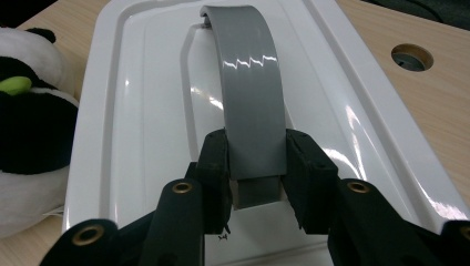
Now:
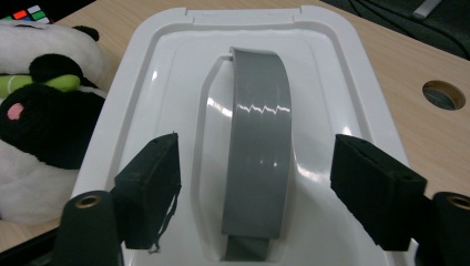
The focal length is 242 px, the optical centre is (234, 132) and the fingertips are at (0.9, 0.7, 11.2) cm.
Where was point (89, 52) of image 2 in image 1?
[43, 54]
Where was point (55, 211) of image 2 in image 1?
[25, 220]
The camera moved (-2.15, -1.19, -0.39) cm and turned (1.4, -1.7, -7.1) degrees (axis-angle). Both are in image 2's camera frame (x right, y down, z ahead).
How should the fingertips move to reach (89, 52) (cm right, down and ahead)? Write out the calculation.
Match in image 1: (43, 54)
Lens distortion: small
With the camera's turn undone = (43, 54) rotated by (-1.4, 1.7, 7.1) degrees = (66, 40)
Shift in x = 66 - 89 = -23 px
Pixels from centre = 66 - 234 = -168 px
Depth = (focal length * move right - pixels from centre * move ahead) / shift = (242 * (-2.15) - (-168) * (-0.39)) / (-23) = (-520.3 - 65.52) / (-23) = -585.82 / (-23) = 25.5 cm
Right of the camera: about -15.5 cm
Down from the camera: about -8.5 cm
From the fingertips = (right, down, depth) - fingertips = (-15.5, -8.5, 25.5) - (0.9, 0.7, 11.2) = (-16.4, -9.2, 14.3) cm
Between the fingers? no
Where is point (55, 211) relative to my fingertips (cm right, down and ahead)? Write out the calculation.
Match in image 1: (25, 220)
Lens distortion: small
With the camera's turn undone = (25, 220) rotated by (-1.4, 1.7, 7.1) degrees = (26, 199)
Shift in x = 26 - 55 = -29 px
Pixels from centre = 26 - 234 = -208 px
Depth = (focal length * move right - pixels from centre * move ahead) / shift = (242 * (-2.15) - (-208) * (-0.39)) / (-29) = (-520.3 - 81.12) / (-29) = -601.42 / (-29) = 20.7 cm
Right of the camera: about -15.5 cm
Down from the camera: about 6.8 cm
From the fingertips = (right, down, depth) - fingertips = (-15.5, 6.8, 20.7) - (0.9, 0.7, 11.2) = (-16.4, 6.1, 9.5) cm
Between the fingers? no
